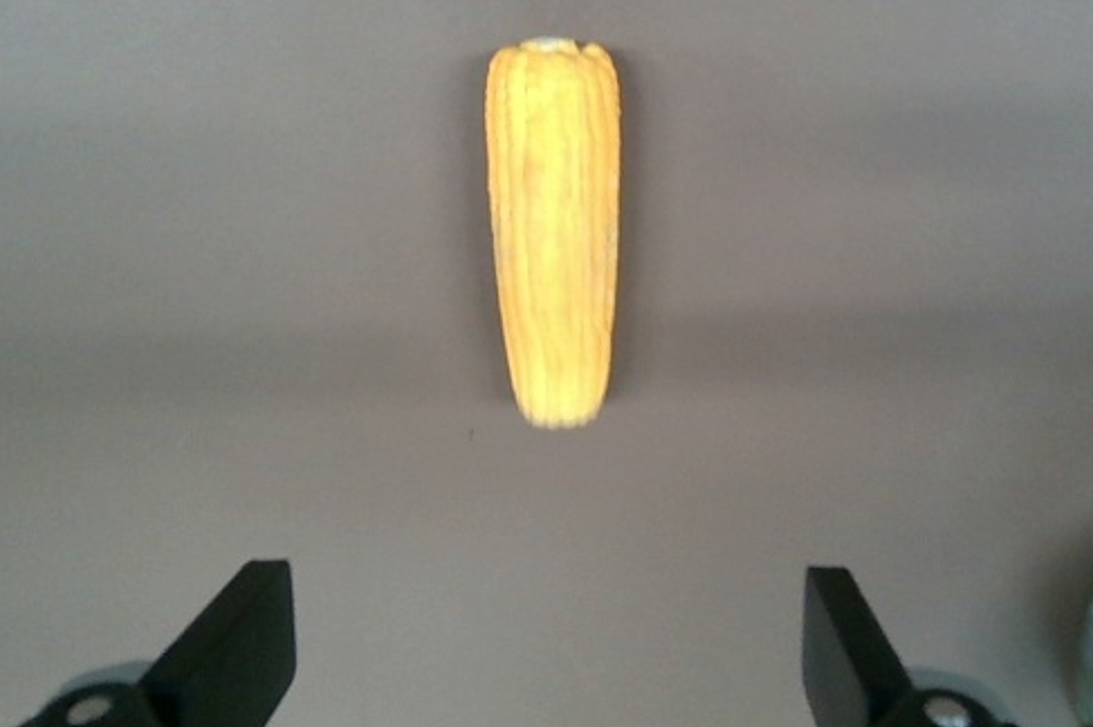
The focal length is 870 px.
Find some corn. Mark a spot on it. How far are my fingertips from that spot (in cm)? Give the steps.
Where the fingertips would meet: at (556, 586), depth ≈ 16.4 cm
Corn: at (550, 99), depth ≈ 31.2 cm
Ahead = object depth - fingertip depth = 31.2 - 16.4 = 14.8 cm
Right of the fingertips ≈ -1.2 cm
Down from the fingertips ≈ -12.1 cm
Total distance = √(ahead² + right² + down²) = √(14.8² + (-1.2)² + (-12.1)²) = 19.2 cm
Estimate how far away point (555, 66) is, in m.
0.312
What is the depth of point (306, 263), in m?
0.375
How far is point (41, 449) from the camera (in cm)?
40.0
